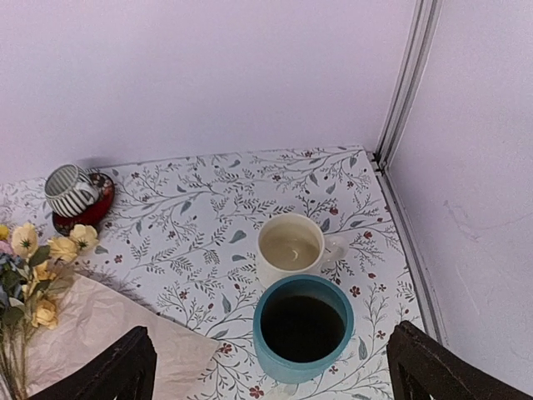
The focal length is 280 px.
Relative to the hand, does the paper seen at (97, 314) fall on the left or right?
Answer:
left
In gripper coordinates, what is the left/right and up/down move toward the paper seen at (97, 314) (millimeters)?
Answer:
270 millimeters to the left and 233 millimeters down
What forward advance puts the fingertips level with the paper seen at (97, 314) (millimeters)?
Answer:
192 millimeters
